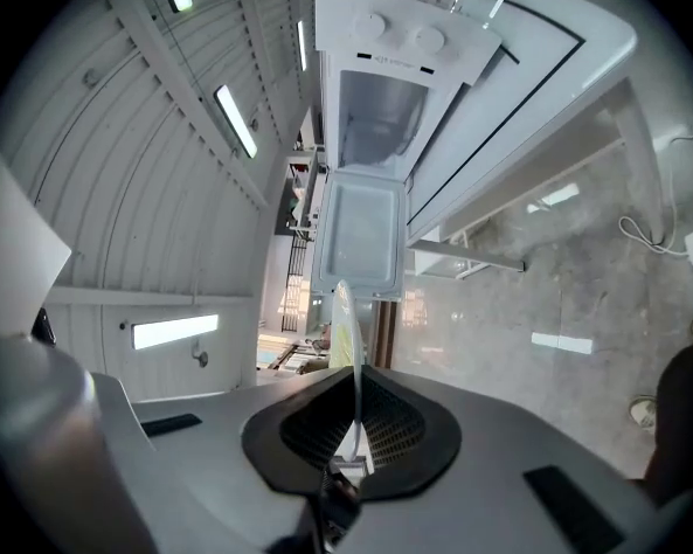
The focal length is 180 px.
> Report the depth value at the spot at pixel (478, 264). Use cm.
103.6 centimetres.
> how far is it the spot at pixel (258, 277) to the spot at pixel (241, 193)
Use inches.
65.1 inches.
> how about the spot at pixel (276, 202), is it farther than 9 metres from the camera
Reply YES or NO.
NO.
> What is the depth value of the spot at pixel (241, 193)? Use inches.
107.6 inches.
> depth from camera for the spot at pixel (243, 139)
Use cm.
188.6 centimetres.
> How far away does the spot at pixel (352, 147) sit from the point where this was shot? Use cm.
49.3 centimetres.
